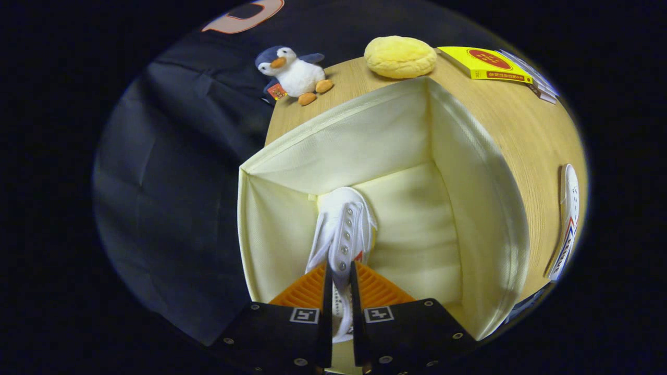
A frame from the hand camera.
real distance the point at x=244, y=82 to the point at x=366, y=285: 88.9 cm
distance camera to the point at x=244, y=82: 51.2 cm
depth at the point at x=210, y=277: 45.4 cm
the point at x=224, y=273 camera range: 51.6 cm
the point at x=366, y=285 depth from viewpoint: 9.8 cm
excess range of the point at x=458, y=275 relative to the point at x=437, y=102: 7.0 cm
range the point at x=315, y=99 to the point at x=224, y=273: 79.1 cm
